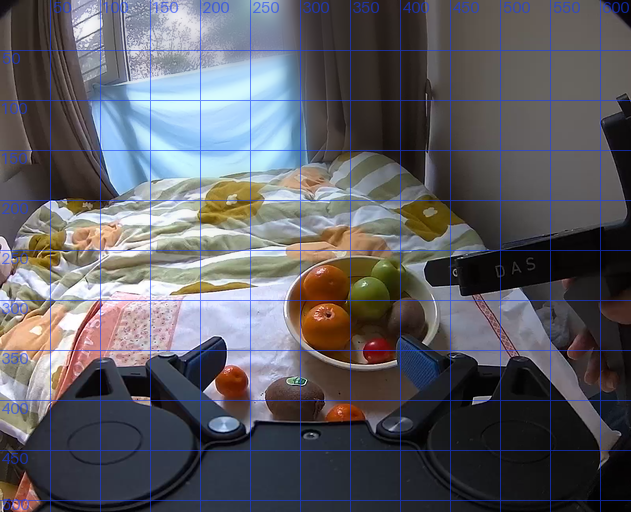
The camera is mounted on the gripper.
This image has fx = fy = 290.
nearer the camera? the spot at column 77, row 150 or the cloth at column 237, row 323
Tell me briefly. The cloth at column 237, row 323 is closer to the camera.
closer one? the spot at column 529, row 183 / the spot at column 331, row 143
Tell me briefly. The spot at column 529, row 183 is the nearer one.
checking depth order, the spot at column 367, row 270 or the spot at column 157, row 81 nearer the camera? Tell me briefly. The spot at column 367, row 270, I think.
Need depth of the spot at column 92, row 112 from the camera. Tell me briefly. About 43.5 inches from the camera.
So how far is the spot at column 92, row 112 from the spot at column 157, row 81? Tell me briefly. Approximately 16.7 inches.
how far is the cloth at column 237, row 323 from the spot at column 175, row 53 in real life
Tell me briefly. 60.3 inches or so.
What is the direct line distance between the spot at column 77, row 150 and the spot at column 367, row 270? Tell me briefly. That's roughly 62.8 inches.
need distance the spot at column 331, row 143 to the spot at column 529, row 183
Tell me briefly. About 33.7 inches.
